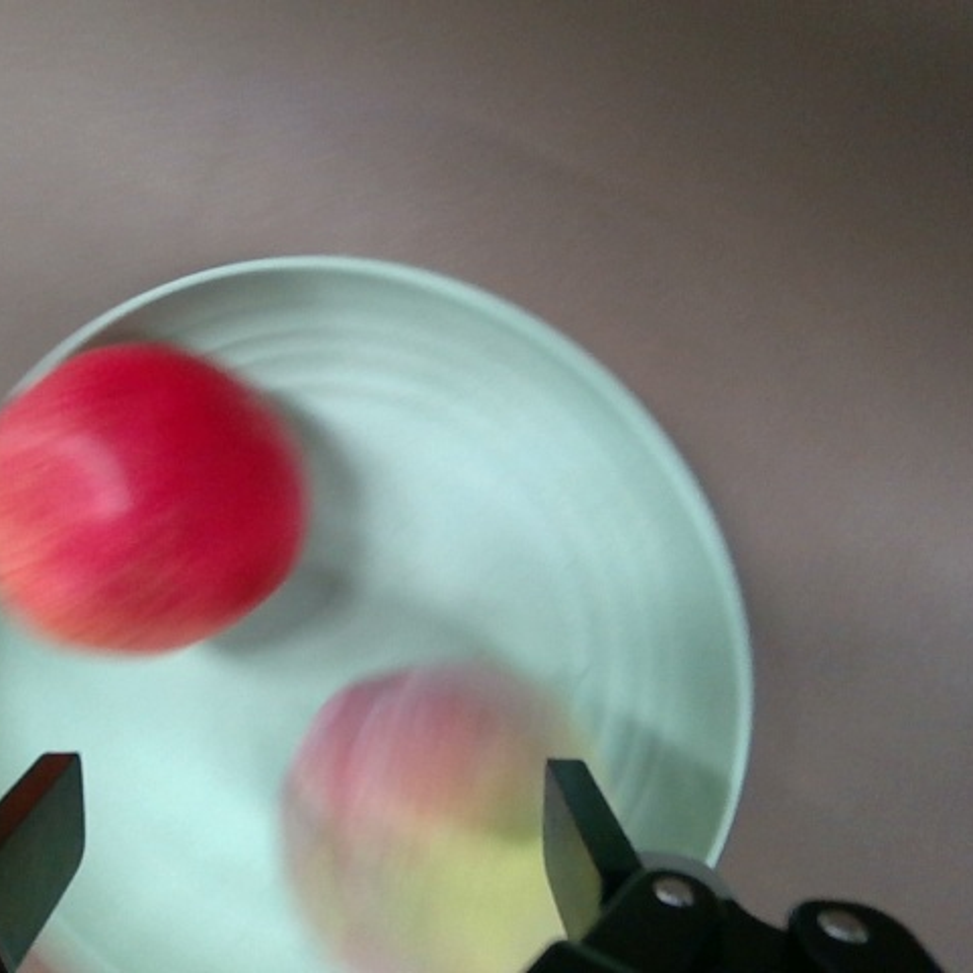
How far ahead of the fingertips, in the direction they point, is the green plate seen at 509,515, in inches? 2.5 in.
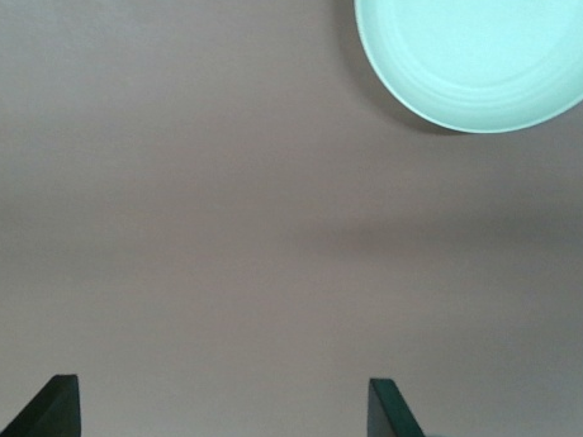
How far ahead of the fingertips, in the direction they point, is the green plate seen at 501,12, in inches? 10.4 in.
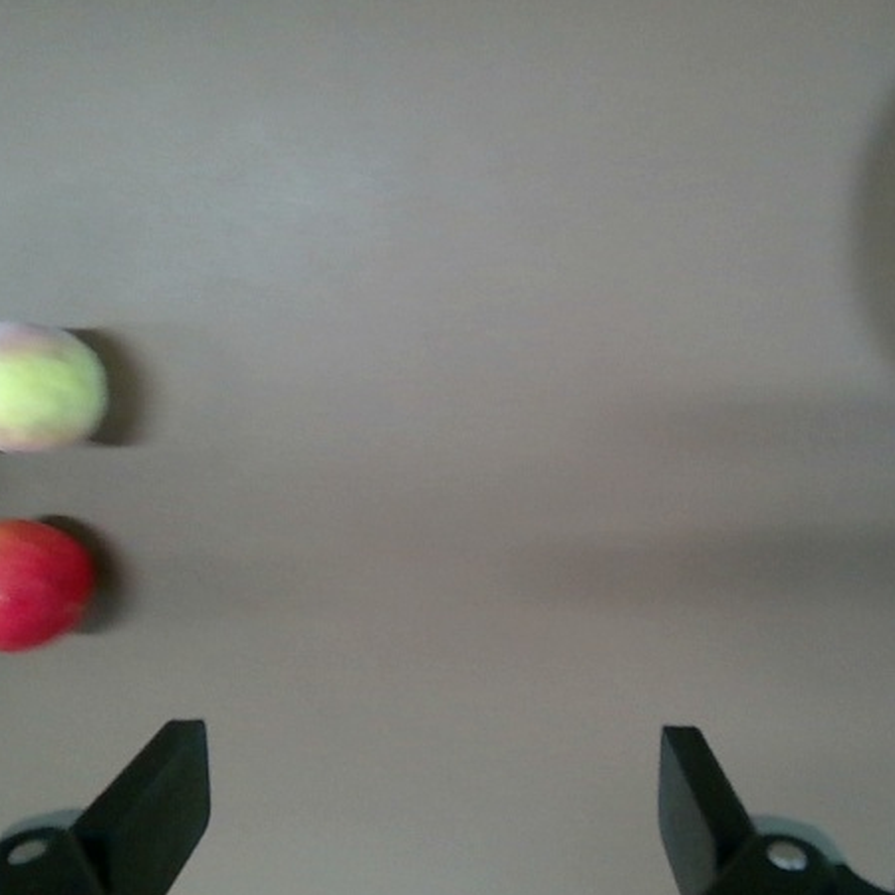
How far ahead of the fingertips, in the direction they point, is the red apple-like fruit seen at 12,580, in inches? 10.3 in.
